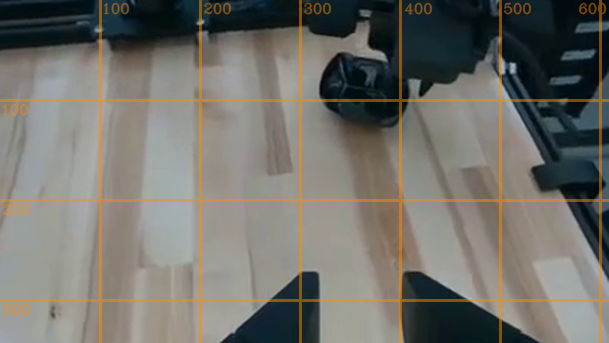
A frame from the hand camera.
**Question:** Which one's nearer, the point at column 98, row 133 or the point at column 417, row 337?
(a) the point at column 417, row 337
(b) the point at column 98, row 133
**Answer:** a

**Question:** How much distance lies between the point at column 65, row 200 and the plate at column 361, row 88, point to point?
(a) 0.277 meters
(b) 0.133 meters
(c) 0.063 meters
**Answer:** a

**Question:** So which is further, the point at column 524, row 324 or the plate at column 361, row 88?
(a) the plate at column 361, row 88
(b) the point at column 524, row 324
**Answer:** a

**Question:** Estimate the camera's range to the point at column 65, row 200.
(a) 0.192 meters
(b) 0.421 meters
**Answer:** b

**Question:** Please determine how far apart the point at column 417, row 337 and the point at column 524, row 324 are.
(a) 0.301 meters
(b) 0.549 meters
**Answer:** a

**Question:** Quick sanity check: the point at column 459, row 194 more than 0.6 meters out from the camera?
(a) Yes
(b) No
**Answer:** b

